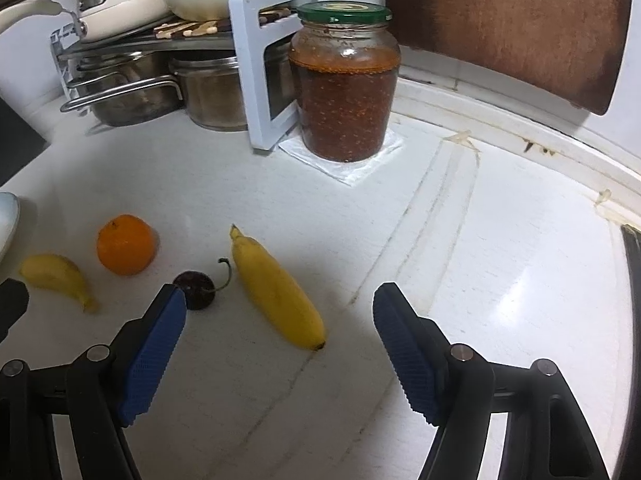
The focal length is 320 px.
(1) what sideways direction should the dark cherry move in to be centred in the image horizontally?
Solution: right
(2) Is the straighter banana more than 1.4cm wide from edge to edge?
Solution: Yes.
